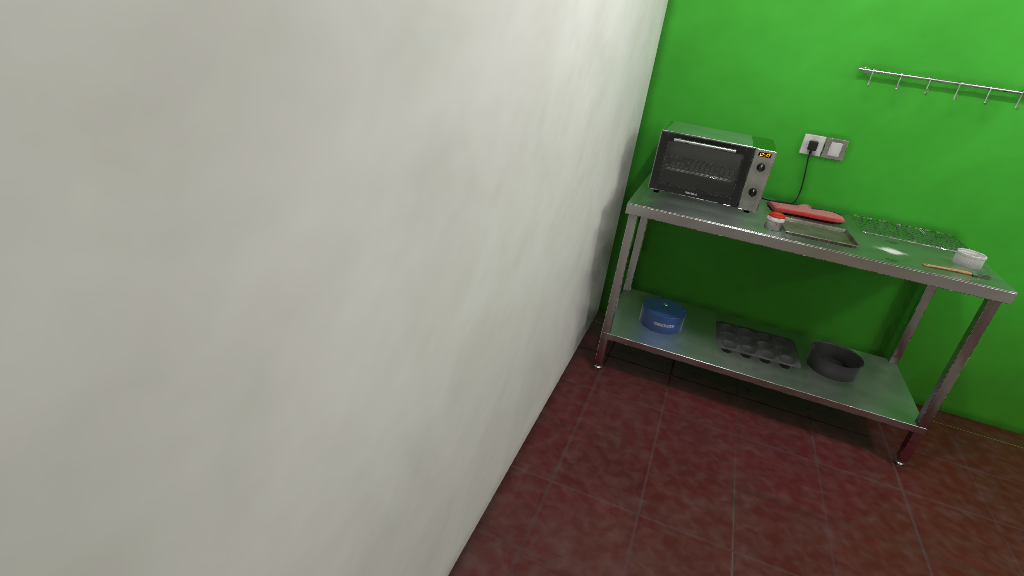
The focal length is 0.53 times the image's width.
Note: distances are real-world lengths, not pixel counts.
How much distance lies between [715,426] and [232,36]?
2259 mm

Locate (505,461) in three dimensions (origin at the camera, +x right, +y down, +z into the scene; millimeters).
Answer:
(-21, 572, 1836)

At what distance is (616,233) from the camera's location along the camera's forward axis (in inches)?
112.65

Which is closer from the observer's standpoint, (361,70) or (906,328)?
(361,70)

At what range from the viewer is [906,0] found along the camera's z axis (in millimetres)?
2107

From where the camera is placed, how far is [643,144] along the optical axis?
264.9 cm

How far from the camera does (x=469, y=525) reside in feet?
5.269

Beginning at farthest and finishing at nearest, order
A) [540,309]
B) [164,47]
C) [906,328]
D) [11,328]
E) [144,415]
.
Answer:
[906,328] > [540,309] > [144,415] > [164,47] > [11,328]

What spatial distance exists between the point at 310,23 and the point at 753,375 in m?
2.223

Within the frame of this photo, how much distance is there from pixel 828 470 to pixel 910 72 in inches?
62.34

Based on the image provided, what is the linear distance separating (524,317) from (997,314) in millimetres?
2207

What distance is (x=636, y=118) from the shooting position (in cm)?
246.4

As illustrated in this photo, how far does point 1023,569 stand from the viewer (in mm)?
1815

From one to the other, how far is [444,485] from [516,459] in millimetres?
730

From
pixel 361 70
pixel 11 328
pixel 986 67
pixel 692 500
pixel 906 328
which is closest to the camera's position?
pixel 11 328

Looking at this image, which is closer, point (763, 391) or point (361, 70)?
point (361, 70)

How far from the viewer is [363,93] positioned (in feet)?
1.969

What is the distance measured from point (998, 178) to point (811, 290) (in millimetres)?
799

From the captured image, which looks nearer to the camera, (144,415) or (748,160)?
(144,415)

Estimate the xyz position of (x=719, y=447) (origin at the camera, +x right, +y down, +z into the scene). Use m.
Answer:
(0.807, 0.620, 2.164)

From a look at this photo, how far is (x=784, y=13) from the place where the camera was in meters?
2.259

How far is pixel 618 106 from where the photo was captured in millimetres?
1990

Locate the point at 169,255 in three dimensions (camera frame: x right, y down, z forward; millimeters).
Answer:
(-265, -25, 430)
